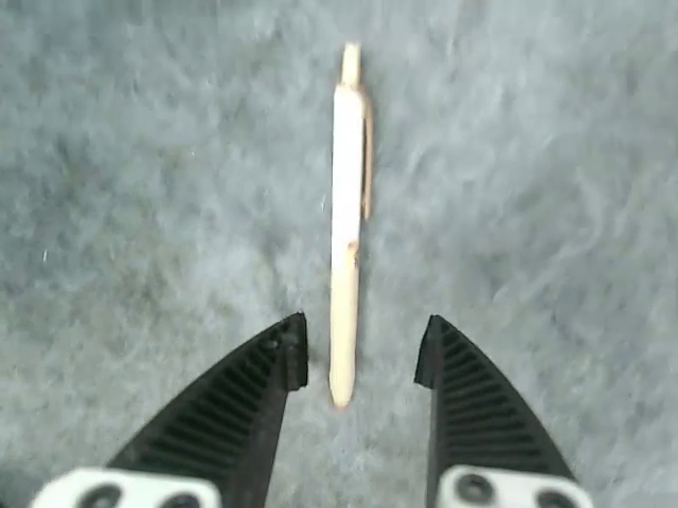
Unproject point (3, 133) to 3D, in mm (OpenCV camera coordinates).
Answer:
(-124, -44, 171)

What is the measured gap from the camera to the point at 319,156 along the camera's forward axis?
0.18 meters

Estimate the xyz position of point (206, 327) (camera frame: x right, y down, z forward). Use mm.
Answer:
(-60, 31, 200)

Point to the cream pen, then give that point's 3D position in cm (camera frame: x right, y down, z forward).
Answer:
(349, 212), at (0.0, -1.6, 18.2)

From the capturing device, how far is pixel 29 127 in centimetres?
17.1

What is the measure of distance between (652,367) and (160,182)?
0.737 feet

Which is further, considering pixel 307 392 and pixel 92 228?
pixel 307 392

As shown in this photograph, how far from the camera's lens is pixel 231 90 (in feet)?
0.56

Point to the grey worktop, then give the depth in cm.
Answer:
(128, 159), 17.6 cm

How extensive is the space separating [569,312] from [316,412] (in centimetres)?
12.0

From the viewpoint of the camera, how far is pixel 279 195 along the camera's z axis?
0.18m

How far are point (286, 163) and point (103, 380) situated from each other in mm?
124

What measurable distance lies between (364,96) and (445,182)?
0.145 feet

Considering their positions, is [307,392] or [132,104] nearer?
[132,104]

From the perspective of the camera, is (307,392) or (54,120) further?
(307,392)

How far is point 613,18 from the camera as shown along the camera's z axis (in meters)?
0.17

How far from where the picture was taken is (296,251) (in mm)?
192

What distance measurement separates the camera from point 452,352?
111 millimetres

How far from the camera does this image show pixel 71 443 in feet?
0.71
